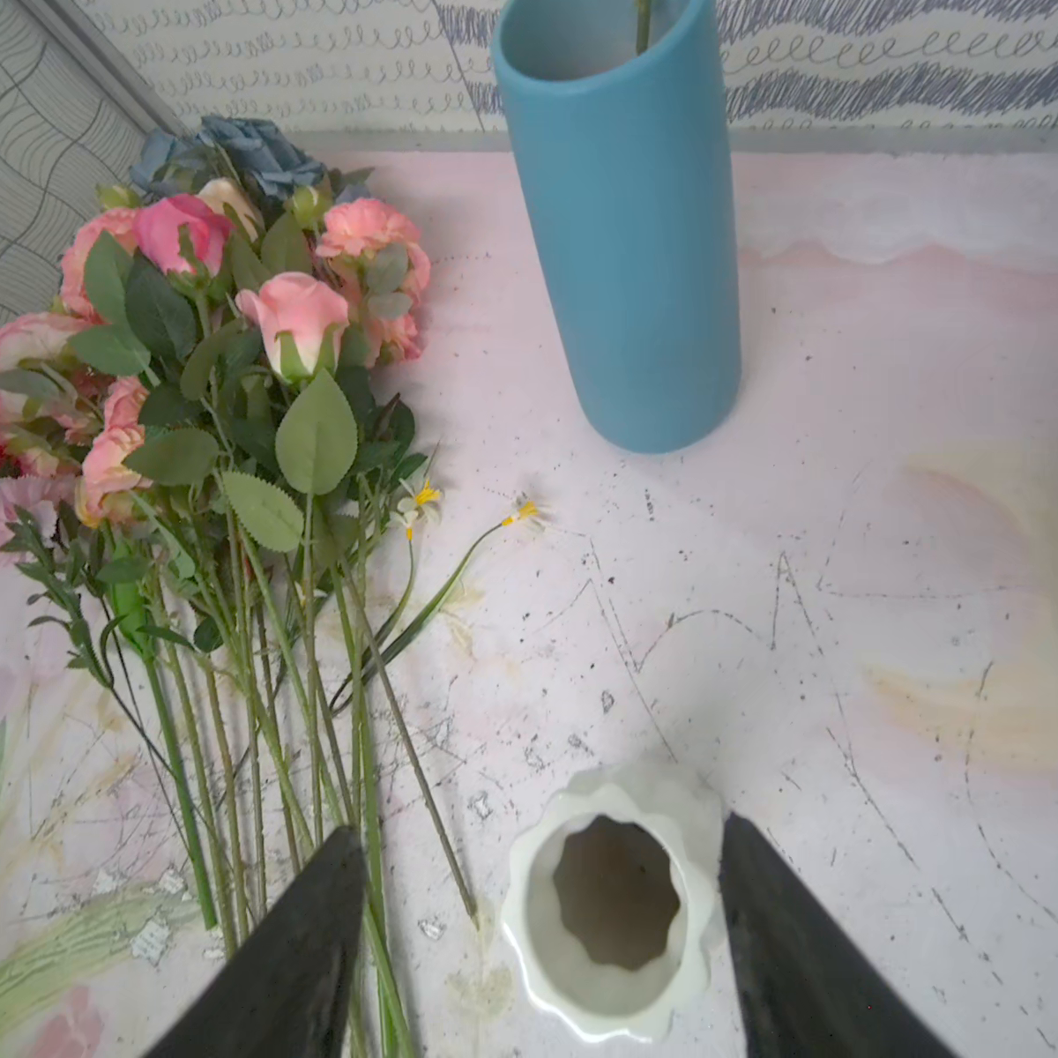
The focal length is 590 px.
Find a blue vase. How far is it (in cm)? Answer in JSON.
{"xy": [615, 119], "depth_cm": 18.2}
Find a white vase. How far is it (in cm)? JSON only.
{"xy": [609, 960], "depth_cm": 14.7}
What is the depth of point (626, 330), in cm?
26.1
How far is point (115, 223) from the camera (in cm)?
37.5
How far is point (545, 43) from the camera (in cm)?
20.9
